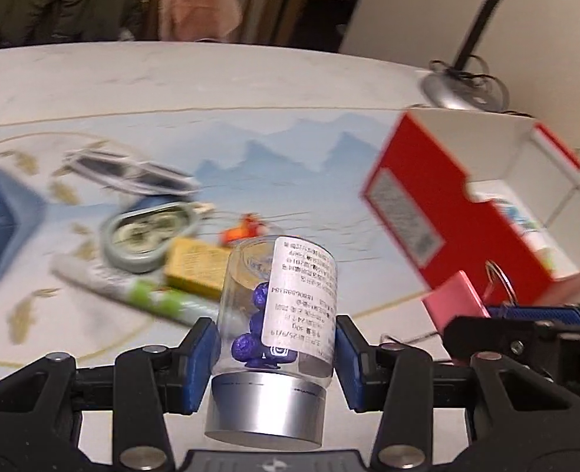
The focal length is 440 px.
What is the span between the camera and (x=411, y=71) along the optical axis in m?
0.814

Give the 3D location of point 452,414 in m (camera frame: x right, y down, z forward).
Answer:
(0.129, 0.141, 0.314)

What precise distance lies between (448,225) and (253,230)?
0.561 feet

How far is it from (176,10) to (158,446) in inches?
46.95

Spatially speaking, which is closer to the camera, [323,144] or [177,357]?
[177,357]

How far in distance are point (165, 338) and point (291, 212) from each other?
18.1 centimetres

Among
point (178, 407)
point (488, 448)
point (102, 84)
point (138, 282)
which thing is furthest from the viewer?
point (102, 84)

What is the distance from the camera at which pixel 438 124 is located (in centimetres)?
44.0

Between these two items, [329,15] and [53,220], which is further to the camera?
[329,15]

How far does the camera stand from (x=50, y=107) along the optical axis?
42.0cm

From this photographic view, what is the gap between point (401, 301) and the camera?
38.4 centimetres

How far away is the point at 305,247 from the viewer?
0.478ft

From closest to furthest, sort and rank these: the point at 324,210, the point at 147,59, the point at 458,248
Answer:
the point at 458,248, the point at 324,210, the point at 147,59

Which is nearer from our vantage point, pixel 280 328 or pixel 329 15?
pixel 280 328

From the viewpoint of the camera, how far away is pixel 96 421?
23.6cm

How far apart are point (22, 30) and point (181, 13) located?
1.528 feet

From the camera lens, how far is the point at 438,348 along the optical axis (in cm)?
35.8

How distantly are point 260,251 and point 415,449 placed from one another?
9.4 cm

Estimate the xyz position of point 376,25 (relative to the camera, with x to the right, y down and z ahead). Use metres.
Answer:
(0.261, -0.622, 1.190)

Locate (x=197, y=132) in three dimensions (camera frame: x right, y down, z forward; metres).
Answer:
(-0.100, -0.112, 0.462)

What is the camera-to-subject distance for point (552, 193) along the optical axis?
53.5 cm

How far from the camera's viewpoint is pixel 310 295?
137 millimetres

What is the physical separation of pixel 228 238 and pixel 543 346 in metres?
0.266
